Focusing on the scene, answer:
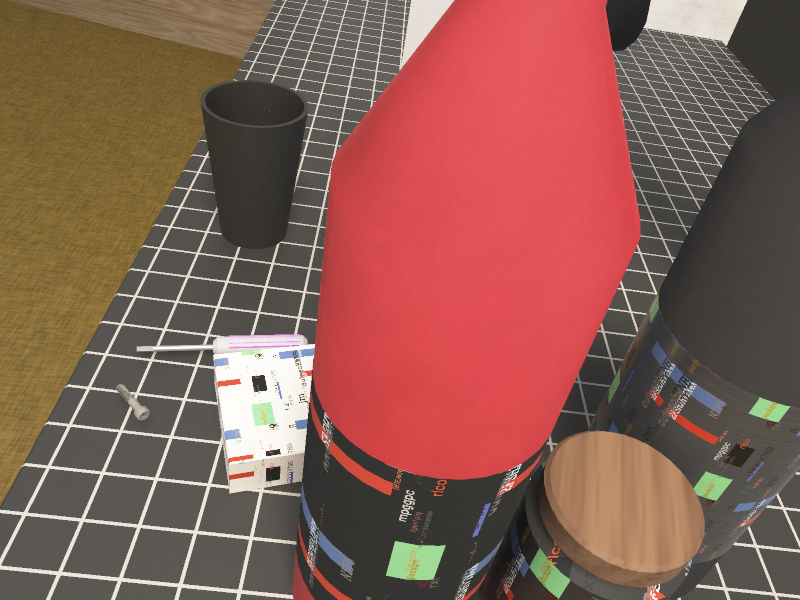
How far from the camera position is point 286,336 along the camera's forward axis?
0.446m

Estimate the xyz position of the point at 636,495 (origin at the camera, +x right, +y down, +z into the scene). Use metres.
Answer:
(0.094, 0.078, 0.272)

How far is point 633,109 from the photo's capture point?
856 millimetres

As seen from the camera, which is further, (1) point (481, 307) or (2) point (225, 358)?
(2) point (225, 358)

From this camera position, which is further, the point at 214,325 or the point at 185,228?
the point at 185,228

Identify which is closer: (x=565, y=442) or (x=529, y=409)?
(x=529, y=409)

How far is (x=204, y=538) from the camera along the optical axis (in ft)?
1.143

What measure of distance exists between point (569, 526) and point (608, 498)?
2.3 centimetres

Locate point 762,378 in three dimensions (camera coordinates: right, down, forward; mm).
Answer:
(135, 29, 255)

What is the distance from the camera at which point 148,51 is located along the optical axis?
2963 millimetres

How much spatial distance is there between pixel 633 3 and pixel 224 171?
36.5cm

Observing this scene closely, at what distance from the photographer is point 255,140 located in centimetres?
46.1

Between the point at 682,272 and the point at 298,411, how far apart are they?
21.5 centimetres

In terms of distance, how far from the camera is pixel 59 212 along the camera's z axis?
6.659ft

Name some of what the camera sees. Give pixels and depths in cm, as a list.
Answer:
- screwdriver (236, 344): 43.5 cm
- jar (599, 526): 25.9 cm

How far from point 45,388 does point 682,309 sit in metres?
1.574

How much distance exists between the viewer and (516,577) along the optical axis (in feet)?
0.960

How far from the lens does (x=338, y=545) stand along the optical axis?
254 mm
